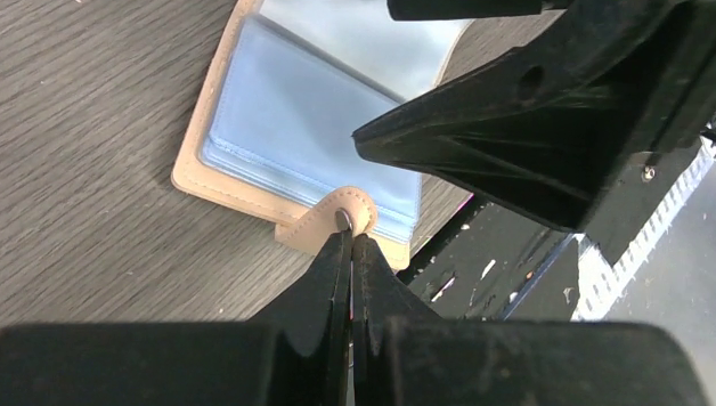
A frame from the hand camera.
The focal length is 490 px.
Along the camera's viewing axis, point (232, 179) is 18.2 cm out.
Measured from the camera, point (499, 111) is 12.1 cm away.
Going straight from point (232, 179) to point (499, 111) covers 10.3 cm.
The z-distance from the camera to point (712, 178) is 39.9 cm.
The range from the camera to point (575, 292) is 31.5 cm.
Along the camera's viewing axis, point (513, 22) is 28.2 cm out.
From the lens, point (220, 14) is about 19.9 cm away.
From the lens, point (393, 123) is about 15.5 cm away.
